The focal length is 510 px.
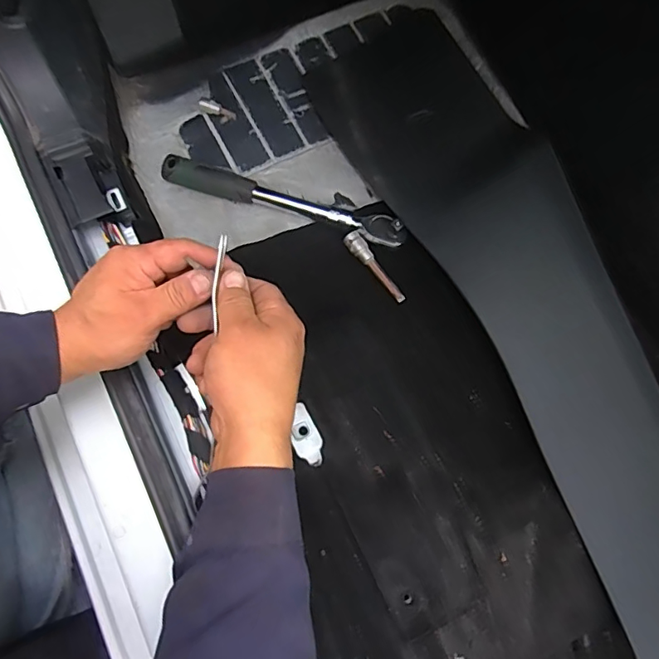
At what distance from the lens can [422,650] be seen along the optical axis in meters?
0.433

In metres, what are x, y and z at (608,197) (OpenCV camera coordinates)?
(0.346, -0.164, 0.627)

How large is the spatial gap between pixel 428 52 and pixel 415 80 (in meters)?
0.045

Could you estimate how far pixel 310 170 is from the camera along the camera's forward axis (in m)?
0.650

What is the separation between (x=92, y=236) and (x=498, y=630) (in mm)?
522

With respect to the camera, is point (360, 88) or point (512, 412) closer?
point (512, 412)

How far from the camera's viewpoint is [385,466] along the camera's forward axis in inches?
18.97

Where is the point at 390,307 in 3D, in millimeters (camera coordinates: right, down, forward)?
(71, -25, 586)

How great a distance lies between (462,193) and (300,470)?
0.367 m

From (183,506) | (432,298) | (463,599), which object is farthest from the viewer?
(432,298)

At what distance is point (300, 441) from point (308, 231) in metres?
0.271

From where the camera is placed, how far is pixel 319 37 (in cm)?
71.0

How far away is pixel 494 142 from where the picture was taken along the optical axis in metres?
0.614

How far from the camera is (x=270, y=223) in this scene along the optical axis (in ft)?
2.043

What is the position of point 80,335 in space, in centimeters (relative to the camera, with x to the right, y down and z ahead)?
(-17.9, 0.4, 36.3)

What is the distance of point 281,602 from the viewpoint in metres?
0.312

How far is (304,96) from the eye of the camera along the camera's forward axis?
0.683 metres

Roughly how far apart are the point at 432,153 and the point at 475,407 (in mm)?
315

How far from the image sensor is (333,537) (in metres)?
0.453

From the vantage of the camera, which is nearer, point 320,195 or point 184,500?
point 184,500

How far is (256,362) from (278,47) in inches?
21.40

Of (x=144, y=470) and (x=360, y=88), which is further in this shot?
(x=360, y=88)

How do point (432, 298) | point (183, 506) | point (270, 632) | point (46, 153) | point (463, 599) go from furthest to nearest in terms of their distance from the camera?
point (432, 298), point (46, 153), point (463, 599), point (183, 506), point (270, 632)
